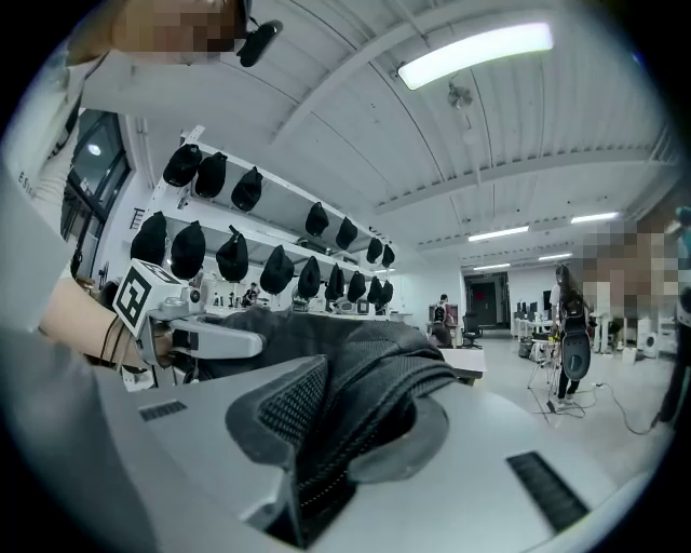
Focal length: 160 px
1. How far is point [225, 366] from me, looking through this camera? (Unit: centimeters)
It's about 12.5 centimeters away.
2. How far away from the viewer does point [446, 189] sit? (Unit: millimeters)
Estimated at 1881 millimeters.
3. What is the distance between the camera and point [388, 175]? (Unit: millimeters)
The depth is 1970 millimeters.
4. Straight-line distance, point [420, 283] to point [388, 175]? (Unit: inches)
About 127.3 inches, straight-line.
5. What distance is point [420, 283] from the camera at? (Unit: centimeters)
Depth: 433.8 centimeters.
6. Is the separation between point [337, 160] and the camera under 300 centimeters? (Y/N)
Y
